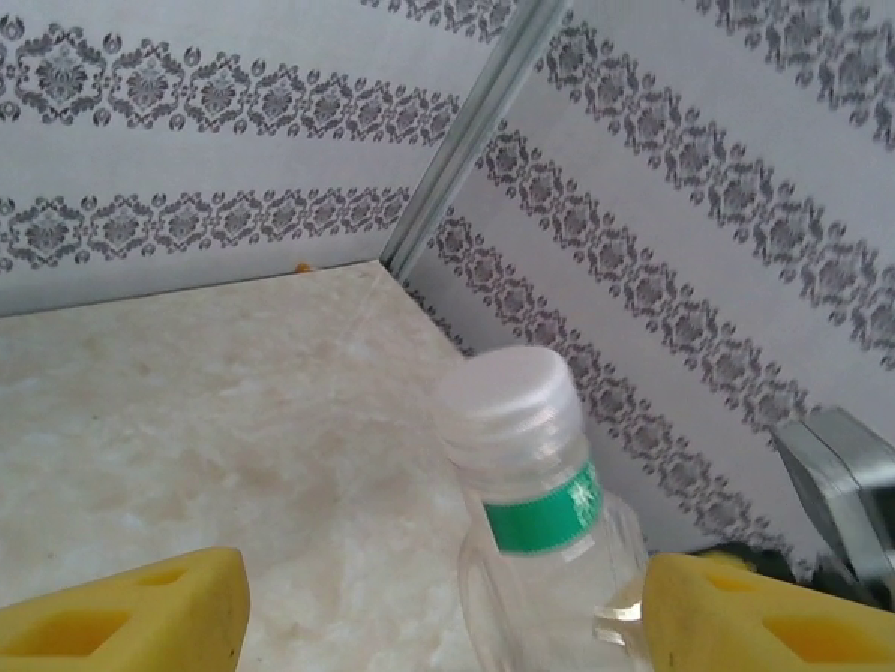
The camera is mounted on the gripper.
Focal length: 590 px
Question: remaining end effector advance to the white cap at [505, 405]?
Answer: 6 centimeters

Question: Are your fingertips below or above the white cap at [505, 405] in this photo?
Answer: Below

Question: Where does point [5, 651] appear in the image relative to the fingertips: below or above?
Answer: Below

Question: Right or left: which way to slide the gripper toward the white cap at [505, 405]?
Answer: Right

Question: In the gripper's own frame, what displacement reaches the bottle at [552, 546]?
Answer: Right by 3 centimeters, down by 5 centimeters, forward by 6 centimeters

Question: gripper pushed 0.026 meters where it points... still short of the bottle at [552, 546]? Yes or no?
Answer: Yes

